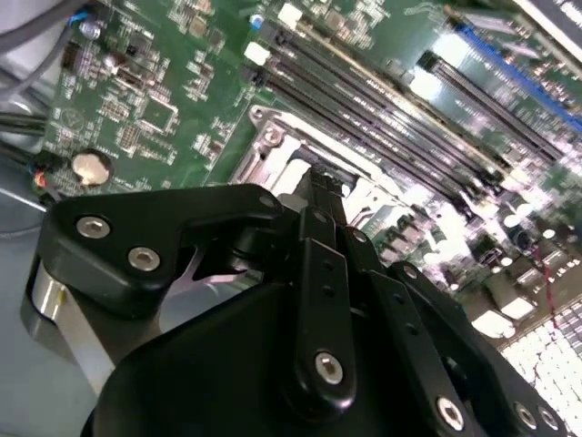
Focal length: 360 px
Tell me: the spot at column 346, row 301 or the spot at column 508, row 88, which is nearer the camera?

the spot at column 346, row 301

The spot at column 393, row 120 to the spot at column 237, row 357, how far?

0.157 meters

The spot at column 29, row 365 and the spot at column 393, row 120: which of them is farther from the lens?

the spot at column 29, row 365

